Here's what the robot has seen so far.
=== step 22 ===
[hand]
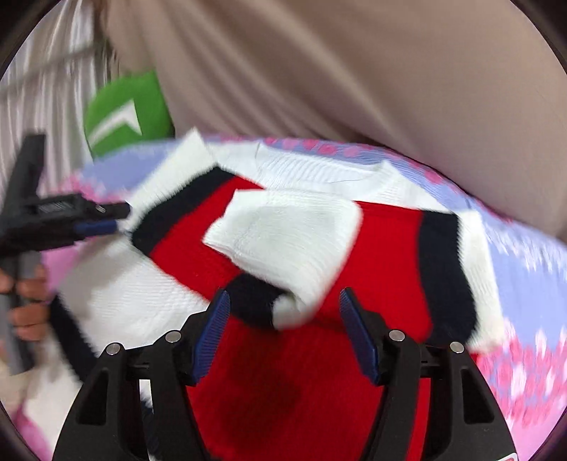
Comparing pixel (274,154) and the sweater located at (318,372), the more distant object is pixel (274,154).
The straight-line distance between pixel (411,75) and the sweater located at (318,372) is 36.0 cm.
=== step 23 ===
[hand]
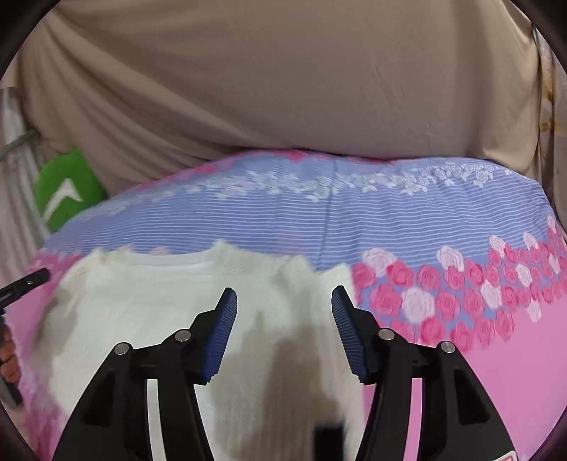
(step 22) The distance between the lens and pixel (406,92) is 23.0 cm.
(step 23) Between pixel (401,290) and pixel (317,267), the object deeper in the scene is pixel (317,267).
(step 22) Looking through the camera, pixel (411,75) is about 20.2 cm away.
